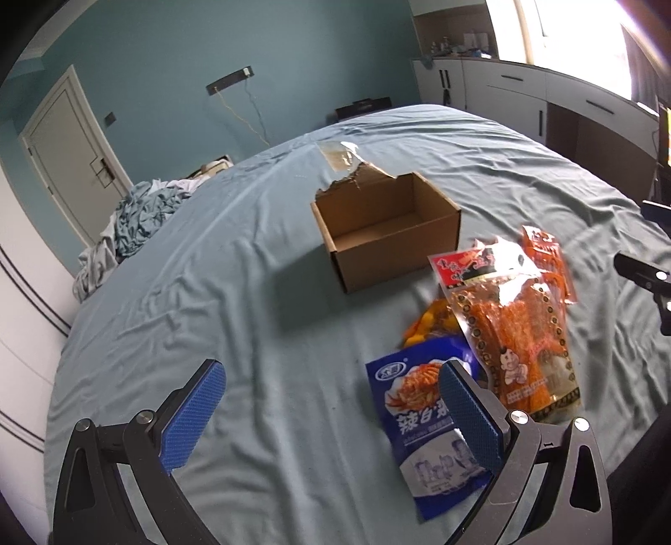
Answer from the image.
<question>Pixel [249, 351] or pixel [243, 396]: which one is nearer the camera?
A) pixel [243, 396]
B) pixel [249, 351]</question>
<answer>A</answer>
<question>What's the camera depth reading for pixel [237, 463]?
A) 0.224 meters
B) 0.422 meters</question>
<answer>A</answer>
<question>Tell me the distance from the viewpoint to pixel [435, 287].
A) 0.319 meters
B) 0.154 meters
C) 0.663 meters
D) 1.376 meters</question>
<answer>A</answer>
